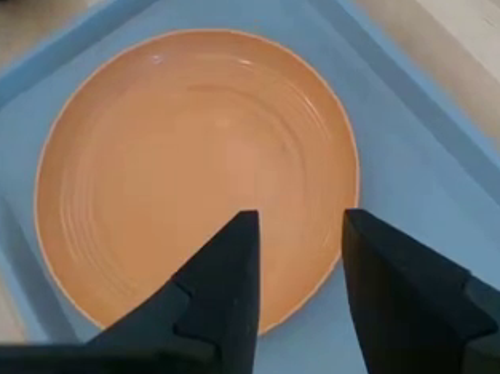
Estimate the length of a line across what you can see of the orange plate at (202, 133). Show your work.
Actual size ≈ 24.7 cm
Edge pixels: (38, 173), (357, 186)
Size in pixels = √((357 − 38)² + (186 − 173)²) = 319 px
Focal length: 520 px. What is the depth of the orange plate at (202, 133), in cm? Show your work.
Depth = focal length × actual size / size in pixels = 520 × 24.7 / 319 = 40.3 cm
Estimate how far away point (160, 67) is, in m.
0.441
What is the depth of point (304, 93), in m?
0.410
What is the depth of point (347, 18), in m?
0.436
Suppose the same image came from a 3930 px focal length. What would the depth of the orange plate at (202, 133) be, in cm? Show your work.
Depth = focal length × actual size / size in pixels = 3930 × 24.7 / 319 = 304.3 cm
